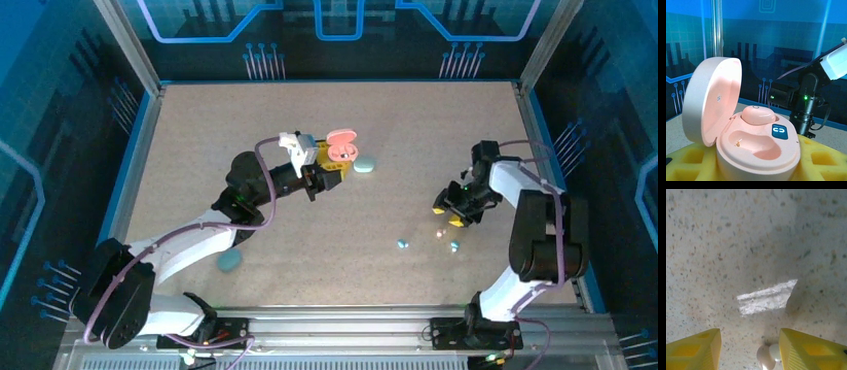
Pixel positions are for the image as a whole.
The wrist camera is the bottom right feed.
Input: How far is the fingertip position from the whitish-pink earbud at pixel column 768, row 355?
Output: 4.1 centimeters, roughly.
